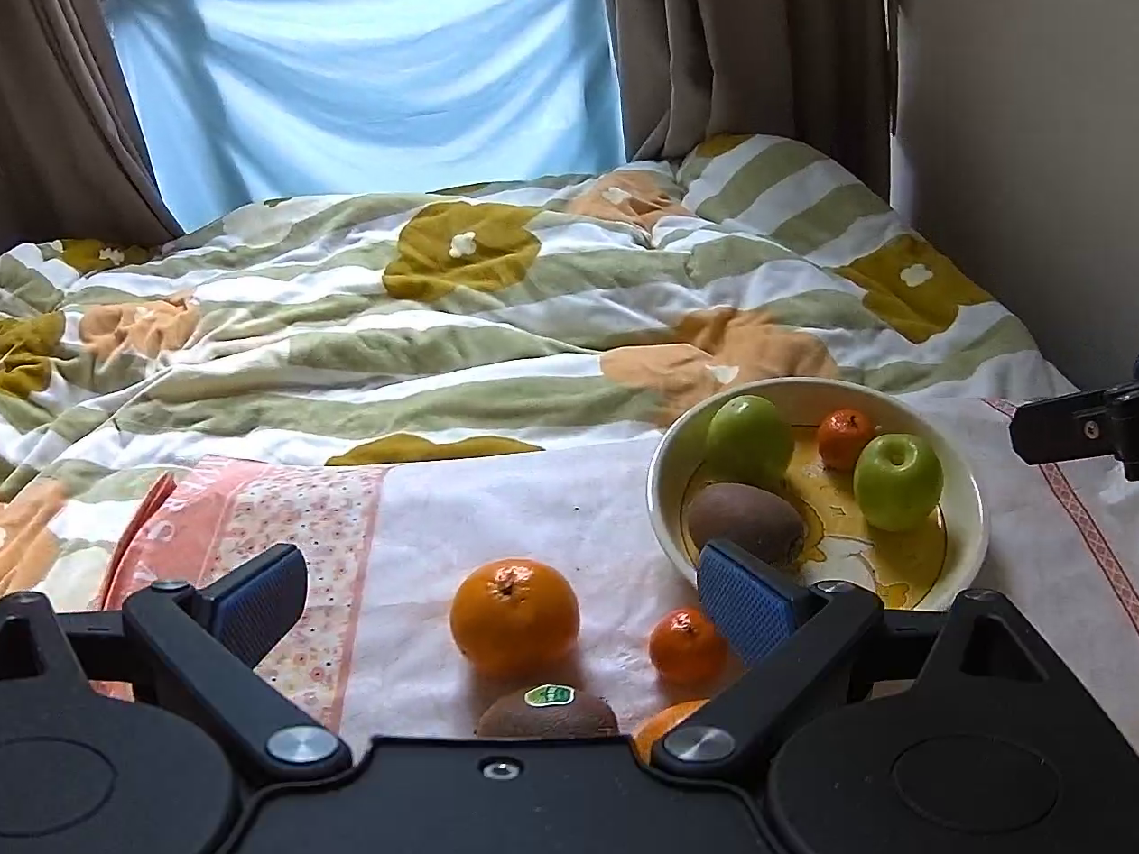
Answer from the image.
The tangerine seen at column 513, row 613 has a depth from the camera of 29.7 cm.
The span of the tangerine seen at column 513, row 613 from edge to edge is 6.1 cm.
The distance from the camera to the small green fruit seen at column 749, row 438 is 36.3 cm.
